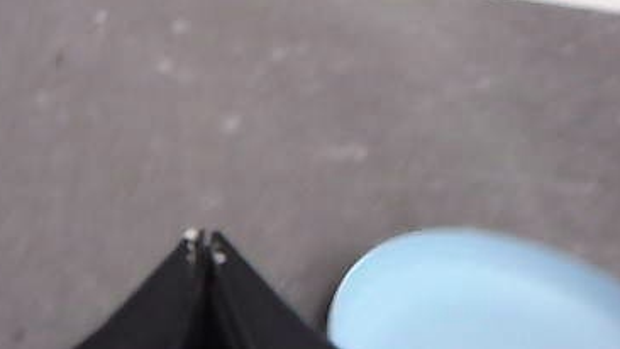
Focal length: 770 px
How far should you strafe to line up with the plate @ (531, 327)? Answer in a sentence.

The left-right offset of the plate @ (531, 327) with respect to the end effector is 16.7 centimeters right.

Moving forward 30 centimeters along where it's aimed, does the hand stay short of the plate @ (531, 327)?

no

